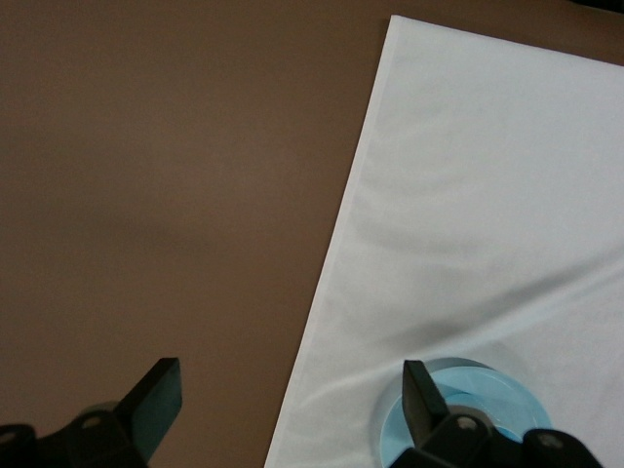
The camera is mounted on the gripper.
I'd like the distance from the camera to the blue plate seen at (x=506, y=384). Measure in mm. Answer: The blue plate seen at (x=506, y=384) sits about 413 mm away.
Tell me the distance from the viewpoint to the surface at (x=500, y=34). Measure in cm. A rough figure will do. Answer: Roughly 39 cm.
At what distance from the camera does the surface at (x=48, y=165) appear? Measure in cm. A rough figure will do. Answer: Close to 44 cm.
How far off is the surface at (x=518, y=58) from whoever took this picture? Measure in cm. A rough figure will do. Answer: Roughly 39 cm from the viewpoint.
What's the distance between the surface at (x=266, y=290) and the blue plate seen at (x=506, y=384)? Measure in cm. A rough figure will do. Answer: Close to 29 cm.
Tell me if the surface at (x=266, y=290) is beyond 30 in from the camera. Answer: no
